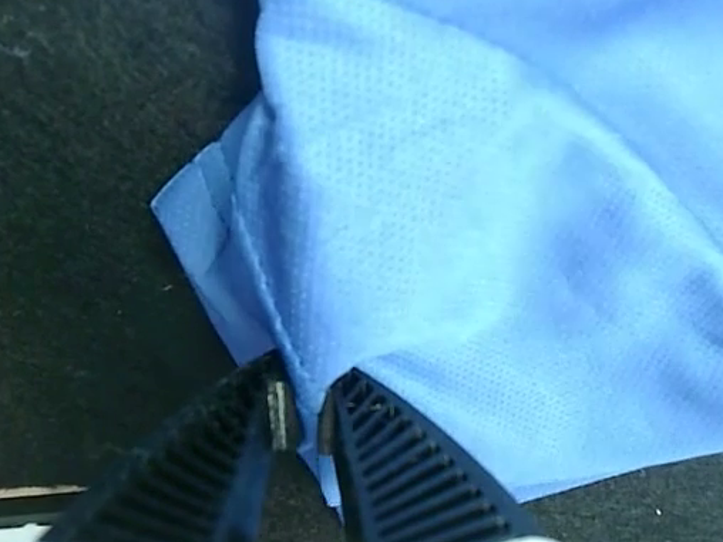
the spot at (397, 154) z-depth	119mm
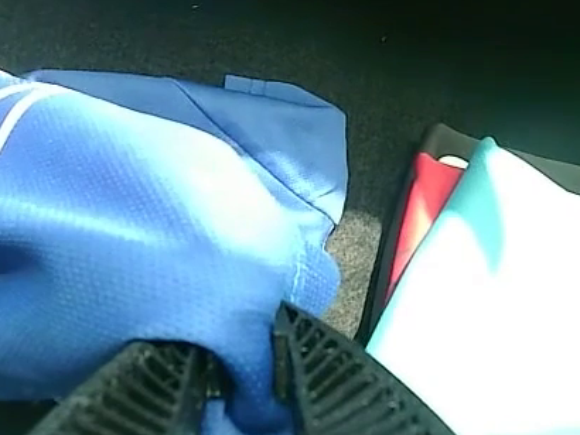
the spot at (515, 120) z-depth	311mm
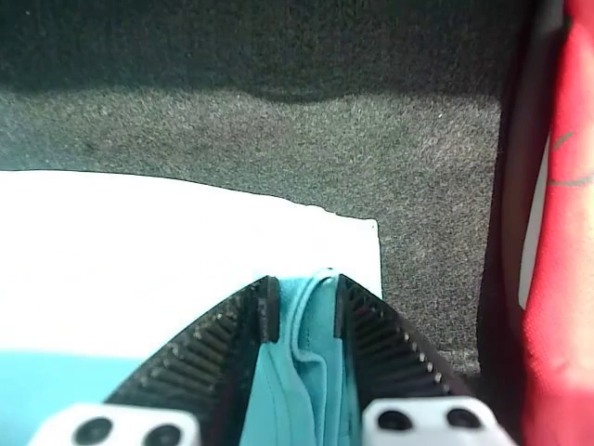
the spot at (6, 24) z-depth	171mm
